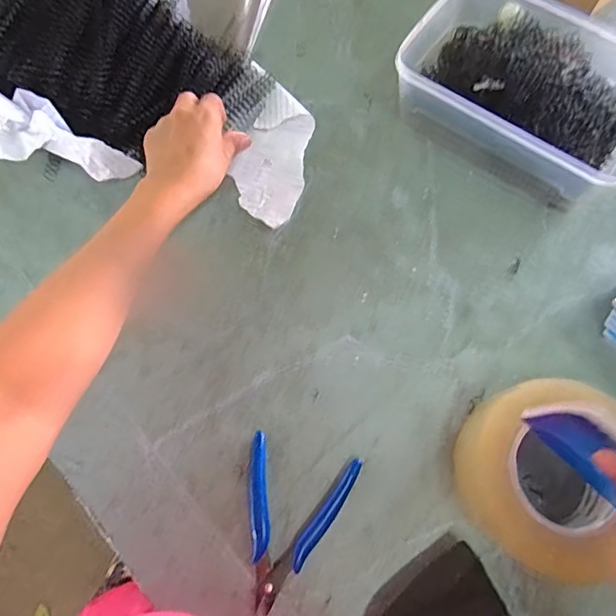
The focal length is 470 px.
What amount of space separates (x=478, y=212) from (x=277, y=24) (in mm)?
320

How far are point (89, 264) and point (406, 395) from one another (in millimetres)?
265

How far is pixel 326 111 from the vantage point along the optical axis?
494mm

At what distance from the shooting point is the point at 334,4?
554 millimetres

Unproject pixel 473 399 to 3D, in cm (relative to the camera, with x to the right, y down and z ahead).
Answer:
(13.8, 7.6, 39.3)

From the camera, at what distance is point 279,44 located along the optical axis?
0.530 meters

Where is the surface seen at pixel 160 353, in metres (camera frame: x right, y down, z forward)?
(-0.127, 0.039, 0.414)

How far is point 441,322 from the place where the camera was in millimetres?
417

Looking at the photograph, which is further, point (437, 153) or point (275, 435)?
point (437, 153)

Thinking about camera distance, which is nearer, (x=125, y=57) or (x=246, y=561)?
(x=246, y=561)

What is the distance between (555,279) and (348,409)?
22.4 centimetres

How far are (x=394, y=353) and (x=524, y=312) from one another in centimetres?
12.4

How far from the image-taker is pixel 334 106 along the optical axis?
497mm

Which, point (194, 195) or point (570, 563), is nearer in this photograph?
point (570, 563)

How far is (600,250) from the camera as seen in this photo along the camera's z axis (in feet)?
1.433

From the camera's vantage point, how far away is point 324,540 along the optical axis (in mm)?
365

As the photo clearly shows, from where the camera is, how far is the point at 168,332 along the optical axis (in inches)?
16.51

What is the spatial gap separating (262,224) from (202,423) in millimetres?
186

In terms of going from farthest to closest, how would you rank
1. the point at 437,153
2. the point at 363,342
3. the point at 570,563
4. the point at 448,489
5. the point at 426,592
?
1. the point at 437,153
2. the point at 363,342
3. the point at 448,489
4. the point at 426,592
5. the point at 570,563

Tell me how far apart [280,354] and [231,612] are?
0.194 meters

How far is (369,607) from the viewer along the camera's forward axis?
13.78 inches

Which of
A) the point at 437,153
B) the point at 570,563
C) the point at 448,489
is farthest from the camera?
the point at 437,153

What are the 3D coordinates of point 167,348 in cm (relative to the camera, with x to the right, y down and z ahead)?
(-12.1, 3.5, 41.6)
